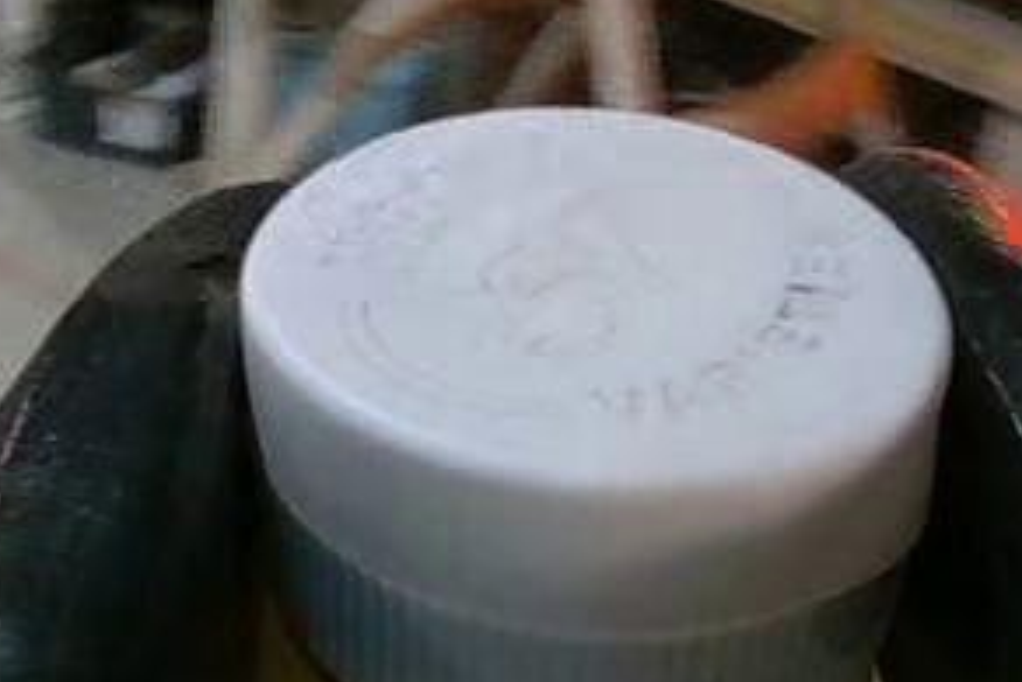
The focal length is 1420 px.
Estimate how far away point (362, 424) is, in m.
0.06
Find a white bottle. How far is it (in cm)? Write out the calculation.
Location: (600, 372)
Endpoints: (281, 568), (894, 568)
Size in the image = 894 - 281 = 613 px
Physical size ≈ 2.9 cm
Depth = focal length × physical size / size in the image = 1420 × 2.9 / 613 = 6.7 cm
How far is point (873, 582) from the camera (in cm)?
6.7
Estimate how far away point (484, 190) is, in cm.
8.2
